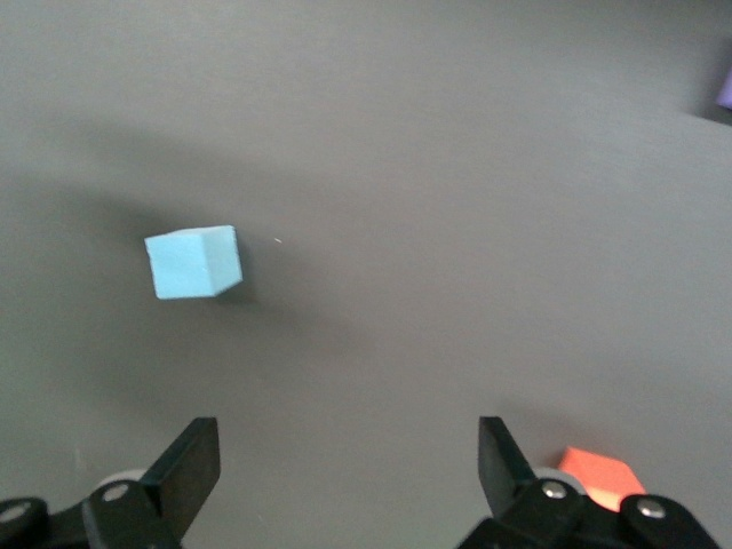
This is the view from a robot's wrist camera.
Query: What's the distance from my viewpoint to point x=345, y=104? A rough figure will do.
Result: Point x=345, y=104 sits about 419 millimeters away.
Query: Along the viewing direction, how far away is point x=541, y=104? A rough figure will do.
Result: 396 millimeters from the camera.
Query: What's the spatial distance between point x=383, y=278 and point x=541, y=104? A rough figure will do.
Result: About 218 millimeters, straight-line.
Query: If you measured straight from point x=345, y=104 to point x=188, y=522 with a ruler, what would you get? A rough figure will do.
Result: Roughly 376 millimeters.
Query: How far is point x=10, y=289 from me, looking through this camera? A rough figure will do.
Result: About 517 millimeters from the camera.
Query: What distance separates point x=60, y=251 from the camera? A rough figure will do.
Result: About 497 millimeters from the camera.
Query: What's the depth to point x=216, y=26? A rough figure will do.
Result: 418 millimeters, roughly.
Query: Tell me the distance from the camera to point x=383, y=278. A rough figure will do.
Result: Roughly 453 millimeters.
